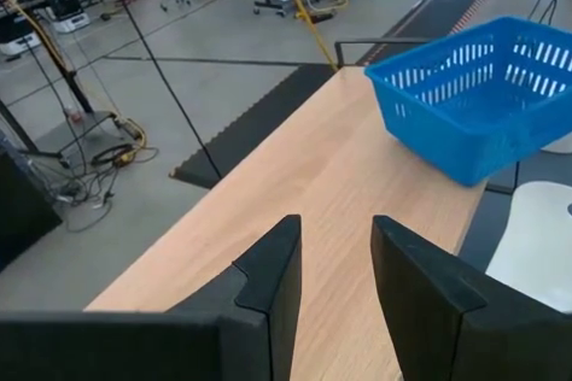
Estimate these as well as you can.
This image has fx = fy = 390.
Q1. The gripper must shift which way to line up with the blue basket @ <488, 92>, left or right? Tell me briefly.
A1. Right, judging by the image.

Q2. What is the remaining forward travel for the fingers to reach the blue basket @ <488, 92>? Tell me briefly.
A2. 260 millimetres more.

